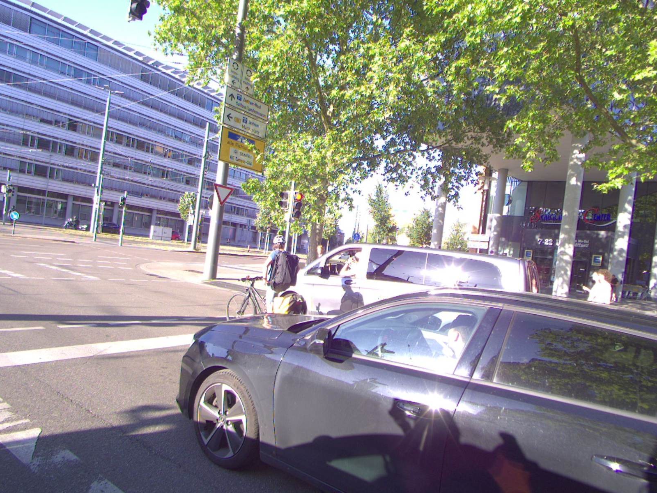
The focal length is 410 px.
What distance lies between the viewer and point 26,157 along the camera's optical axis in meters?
51.8

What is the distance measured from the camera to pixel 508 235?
126 ft

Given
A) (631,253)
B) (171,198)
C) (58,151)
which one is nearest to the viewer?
(631,253)

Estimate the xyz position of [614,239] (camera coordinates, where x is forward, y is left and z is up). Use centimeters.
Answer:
(2969, -2148, 53)

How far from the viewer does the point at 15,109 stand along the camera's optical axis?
167ft

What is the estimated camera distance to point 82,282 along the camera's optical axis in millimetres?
10720

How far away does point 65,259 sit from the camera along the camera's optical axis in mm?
16077

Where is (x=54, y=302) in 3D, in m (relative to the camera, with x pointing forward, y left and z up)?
(7.75, 5.12, -1.01)

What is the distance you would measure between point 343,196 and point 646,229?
30671 millimetres

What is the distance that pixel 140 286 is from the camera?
11.3 meters

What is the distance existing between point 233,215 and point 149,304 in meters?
71.5

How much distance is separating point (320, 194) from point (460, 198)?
27.4 feet

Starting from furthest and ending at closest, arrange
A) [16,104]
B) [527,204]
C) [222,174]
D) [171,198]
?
[222,174] → [171,198] → [16,104] → [527,204]

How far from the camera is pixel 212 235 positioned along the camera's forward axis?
7550 centimetres

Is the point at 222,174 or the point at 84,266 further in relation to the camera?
the point at 222,174

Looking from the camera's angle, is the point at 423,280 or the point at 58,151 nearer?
the point at 423,280

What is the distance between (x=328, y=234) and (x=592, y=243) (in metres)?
28.4

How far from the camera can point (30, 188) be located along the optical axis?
172ft

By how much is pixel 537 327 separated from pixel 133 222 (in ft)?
227

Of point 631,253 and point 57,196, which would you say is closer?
point 631,253

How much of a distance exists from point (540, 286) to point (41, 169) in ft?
223

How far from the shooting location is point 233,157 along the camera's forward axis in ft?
49.1

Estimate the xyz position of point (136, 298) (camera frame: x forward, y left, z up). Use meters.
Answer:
(9.42, 4.40, -1.15)
